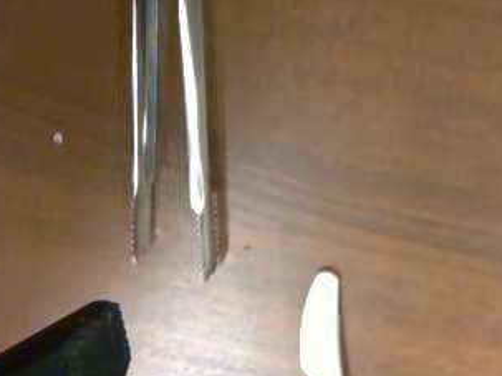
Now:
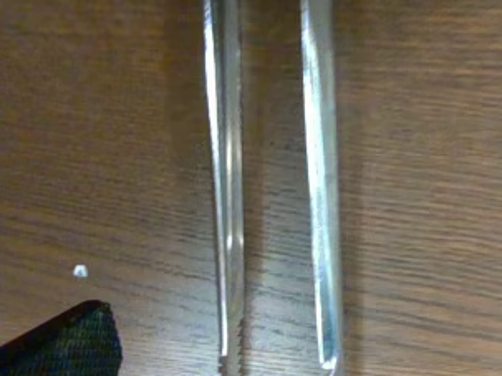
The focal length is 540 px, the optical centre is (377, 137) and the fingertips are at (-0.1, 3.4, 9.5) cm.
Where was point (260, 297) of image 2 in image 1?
[167, 168]
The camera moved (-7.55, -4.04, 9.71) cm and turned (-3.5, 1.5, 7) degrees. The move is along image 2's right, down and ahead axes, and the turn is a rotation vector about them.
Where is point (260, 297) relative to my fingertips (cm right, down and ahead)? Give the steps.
Same point in image 1: (167, 168)
Lens distortion: small
Without the rotation = (167, 168) rotated by (3.5, -1.5, -7) degrees = (155, 162)
Parallax in y = 162 − 297 = -135 px
Pixels from centre = 162 − 137 = 25 px
Depth = (focal length × move down − pixels from centre × move ahead) ÷ parallax = (540 × (-4.04) − 25 × 9.71) ÷ (-135) = (-2181.6 − 242.75) ÷ (-135) = -2424.35 ÷ (-135) = 18.0 cm
Right of the camera = (x − centre x) × depth ÷ focal length = (260 − 377) × 18.0 ÷ 540 = -3.9 cm
Down from the camera = (y − centre y) × depth ÷ focal length = (297 − 137) × 18.0 ÷ 540 = 5.3 cm
From the fingertips = (right, down, depth) − fingertips = (-3.9, 5.3, 18.0) − (-0.1, 3.4, 9.5) = (-3.8, 1.9, 8.5) cm
Between the fingers? no
